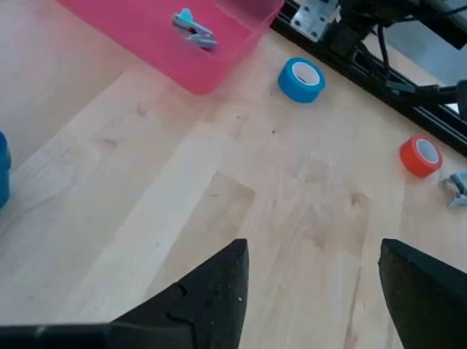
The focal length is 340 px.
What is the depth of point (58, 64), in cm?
33.6
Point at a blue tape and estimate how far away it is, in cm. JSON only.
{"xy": [302, 80], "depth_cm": 44.8}
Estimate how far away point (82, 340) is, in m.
0.04
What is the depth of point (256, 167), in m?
0.38
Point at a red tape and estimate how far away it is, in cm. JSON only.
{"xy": [420, 156], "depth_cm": 48.2}
